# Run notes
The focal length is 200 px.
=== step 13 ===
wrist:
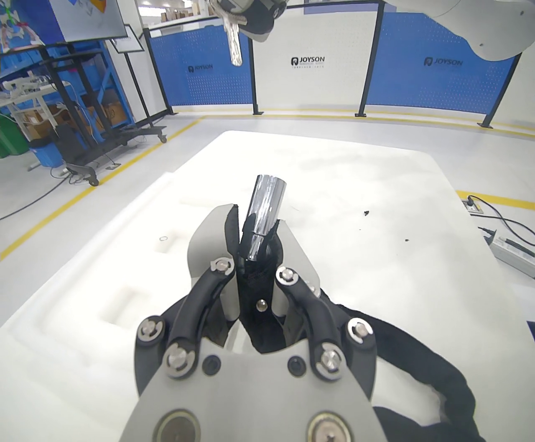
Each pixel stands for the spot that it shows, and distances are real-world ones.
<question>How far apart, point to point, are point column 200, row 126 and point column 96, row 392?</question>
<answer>approximately 306.5cm</answer>
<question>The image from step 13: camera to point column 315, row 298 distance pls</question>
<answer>approximately 8.5cm</answer>
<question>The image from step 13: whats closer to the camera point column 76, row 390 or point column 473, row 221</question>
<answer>point column 76, row 390</answer>
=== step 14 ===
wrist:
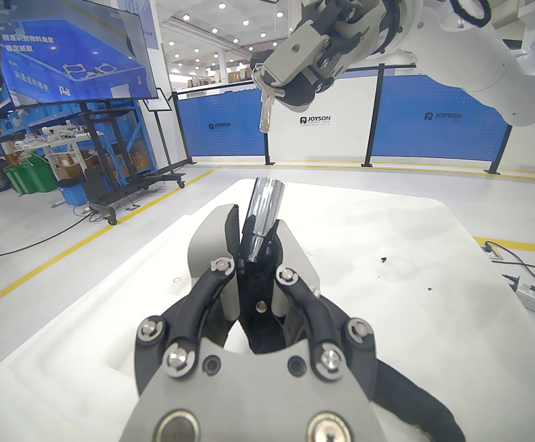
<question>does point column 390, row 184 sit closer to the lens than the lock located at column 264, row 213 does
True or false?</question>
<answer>false</answer>
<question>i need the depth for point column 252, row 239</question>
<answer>approximately 11.7cm</answer>
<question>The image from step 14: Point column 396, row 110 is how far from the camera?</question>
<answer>approximately 231.6cm</answer>
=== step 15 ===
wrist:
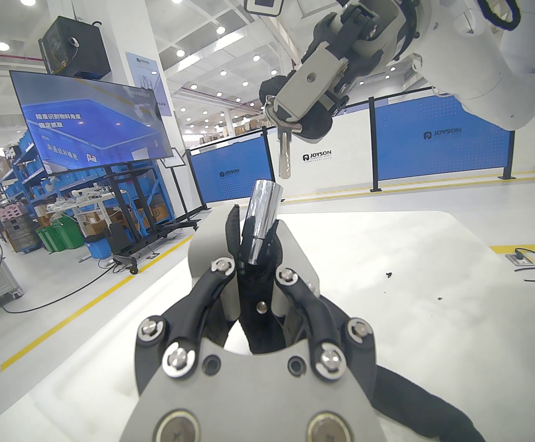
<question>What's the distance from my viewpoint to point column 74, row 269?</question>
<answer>approximately 240.4cm</answer>
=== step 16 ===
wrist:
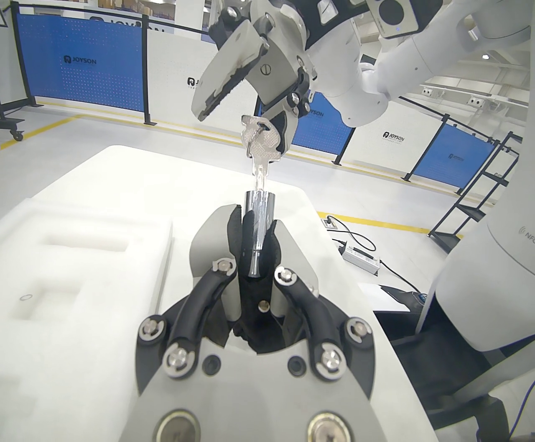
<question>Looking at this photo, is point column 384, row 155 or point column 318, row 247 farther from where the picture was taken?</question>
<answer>point column 384, row 155</answer>
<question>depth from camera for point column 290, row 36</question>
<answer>approximately 15.5cm</answer>
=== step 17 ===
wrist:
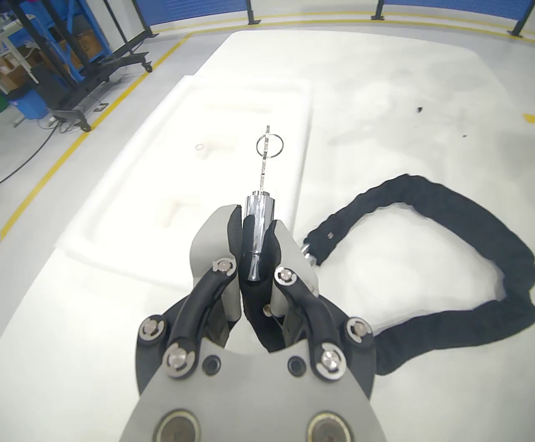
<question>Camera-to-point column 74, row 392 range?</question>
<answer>approximately 14.4cm</answer>
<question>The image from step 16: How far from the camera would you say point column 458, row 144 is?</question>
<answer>approximately 311.5cm</answer>
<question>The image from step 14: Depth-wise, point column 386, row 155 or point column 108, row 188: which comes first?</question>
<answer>point column 108, row 188</answer>
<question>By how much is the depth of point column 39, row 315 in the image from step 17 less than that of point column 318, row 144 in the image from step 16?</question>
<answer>292.7cm</answer>
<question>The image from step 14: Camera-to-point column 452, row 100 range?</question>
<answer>approximately 205.0cm</answer>
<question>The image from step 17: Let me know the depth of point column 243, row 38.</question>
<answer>approximately 48.4cm</answer>
